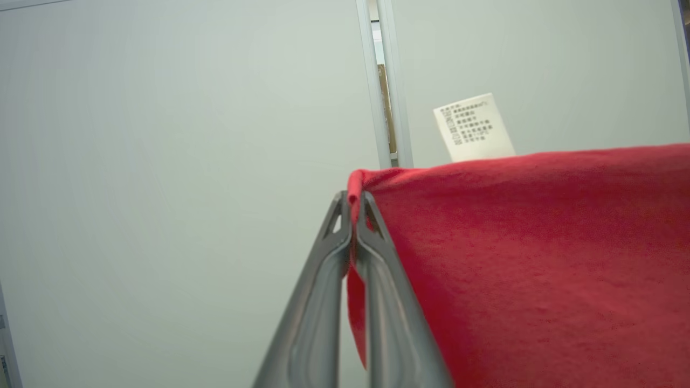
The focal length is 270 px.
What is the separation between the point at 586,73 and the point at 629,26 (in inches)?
7.46

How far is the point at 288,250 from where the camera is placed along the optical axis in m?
0.67

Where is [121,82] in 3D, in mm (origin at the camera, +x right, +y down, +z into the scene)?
(-525, -244, 598)

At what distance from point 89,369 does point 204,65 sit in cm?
82.7

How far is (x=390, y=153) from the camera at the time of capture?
698 millimetres

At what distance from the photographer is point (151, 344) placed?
0.64 meters

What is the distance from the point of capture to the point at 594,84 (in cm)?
70.7

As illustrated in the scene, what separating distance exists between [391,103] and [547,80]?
0.44m

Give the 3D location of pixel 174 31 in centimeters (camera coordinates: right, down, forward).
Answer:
(-42.0, -38.2, 63.3)

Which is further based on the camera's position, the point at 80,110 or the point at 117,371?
the point at 117,371

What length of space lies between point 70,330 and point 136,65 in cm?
68.3

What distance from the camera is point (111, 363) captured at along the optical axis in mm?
629

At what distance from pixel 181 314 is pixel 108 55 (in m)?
0.63

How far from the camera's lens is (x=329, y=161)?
0.68 meters

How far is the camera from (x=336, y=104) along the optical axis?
2.220 feet

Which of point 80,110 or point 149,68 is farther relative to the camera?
point 149,68

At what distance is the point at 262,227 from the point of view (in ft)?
2.17

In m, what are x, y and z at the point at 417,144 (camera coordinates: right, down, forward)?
(0.188, -0.107, 0.681)

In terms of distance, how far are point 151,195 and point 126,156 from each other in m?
0.11

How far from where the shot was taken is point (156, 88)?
63.5 centimetres

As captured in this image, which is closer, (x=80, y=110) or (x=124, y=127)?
(x=80, y=110)
